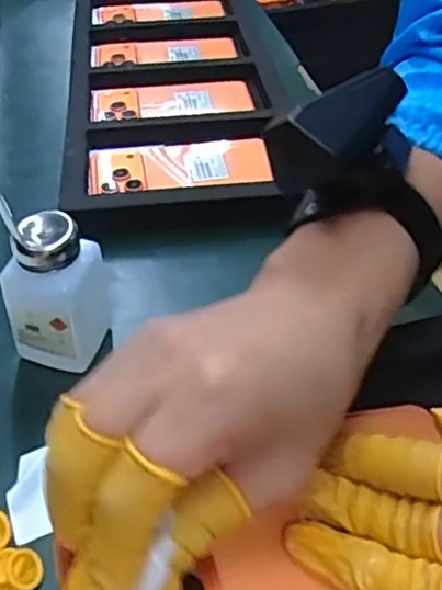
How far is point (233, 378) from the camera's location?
0.205 metres

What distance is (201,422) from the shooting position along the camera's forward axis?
0.202 m

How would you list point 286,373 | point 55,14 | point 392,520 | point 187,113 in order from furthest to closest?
point 55,14 > point 187,113 > point 392,520 > point 286,373

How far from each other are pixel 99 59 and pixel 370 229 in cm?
63.4

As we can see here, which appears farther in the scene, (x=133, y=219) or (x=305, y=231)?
(x=133, y=219)

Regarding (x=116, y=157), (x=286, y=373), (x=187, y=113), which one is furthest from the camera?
(x=187, y=113)

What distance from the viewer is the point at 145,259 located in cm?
57.5

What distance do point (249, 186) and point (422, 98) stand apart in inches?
11.07

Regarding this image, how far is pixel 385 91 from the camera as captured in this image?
0.926 ft

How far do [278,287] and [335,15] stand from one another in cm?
101.3

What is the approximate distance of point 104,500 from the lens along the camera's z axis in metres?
0.200

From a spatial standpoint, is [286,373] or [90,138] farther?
[90,138]

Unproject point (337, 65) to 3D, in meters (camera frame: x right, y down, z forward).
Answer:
(0.206, -0.407, 1.166)

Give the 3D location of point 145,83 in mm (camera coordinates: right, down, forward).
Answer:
(-87, -245, 755)

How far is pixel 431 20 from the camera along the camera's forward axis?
1.070ft

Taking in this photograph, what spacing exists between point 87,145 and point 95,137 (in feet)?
0.052

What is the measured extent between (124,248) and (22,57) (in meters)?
0.396

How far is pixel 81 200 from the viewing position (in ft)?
1.896

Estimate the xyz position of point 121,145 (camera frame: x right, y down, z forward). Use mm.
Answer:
(-103, -154, 677)

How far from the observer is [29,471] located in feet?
1.377

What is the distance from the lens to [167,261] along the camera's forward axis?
0.575 m

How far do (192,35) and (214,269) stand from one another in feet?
1.351

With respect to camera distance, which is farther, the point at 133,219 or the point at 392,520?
the point at 133,219
